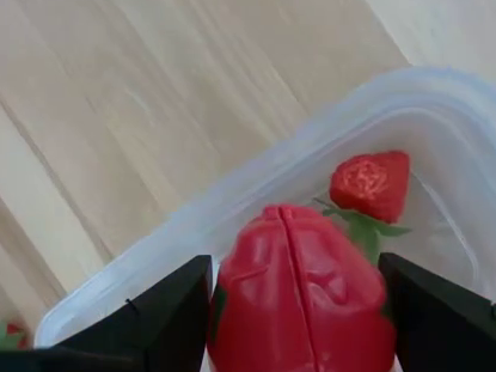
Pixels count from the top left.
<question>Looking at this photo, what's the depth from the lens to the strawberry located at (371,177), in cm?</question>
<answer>14.8 cm, roughly.</answer>
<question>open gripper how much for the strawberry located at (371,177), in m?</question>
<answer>roughly 0.030 m</answer>
